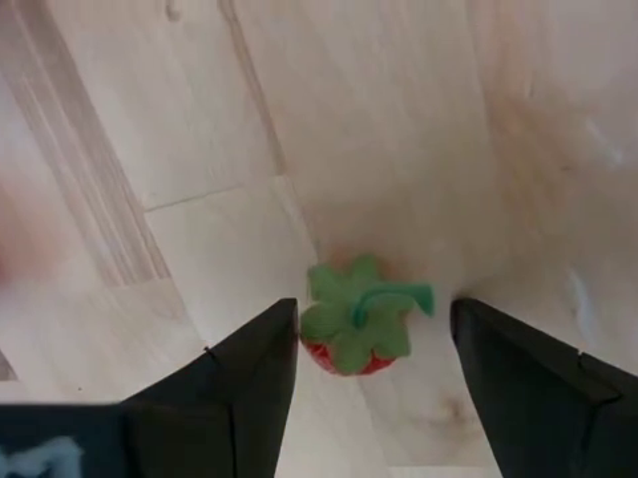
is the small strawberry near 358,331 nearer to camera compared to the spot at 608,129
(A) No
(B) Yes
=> (A)
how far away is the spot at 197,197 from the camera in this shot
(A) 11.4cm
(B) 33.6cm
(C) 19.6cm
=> (A)
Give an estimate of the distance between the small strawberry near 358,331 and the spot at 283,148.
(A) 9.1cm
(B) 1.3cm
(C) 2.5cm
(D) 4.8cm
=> (D)
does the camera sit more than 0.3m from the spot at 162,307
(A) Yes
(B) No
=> (B)
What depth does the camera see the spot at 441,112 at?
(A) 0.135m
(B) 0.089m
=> (B)
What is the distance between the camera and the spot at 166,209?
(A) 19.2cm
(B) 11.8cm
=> (B)
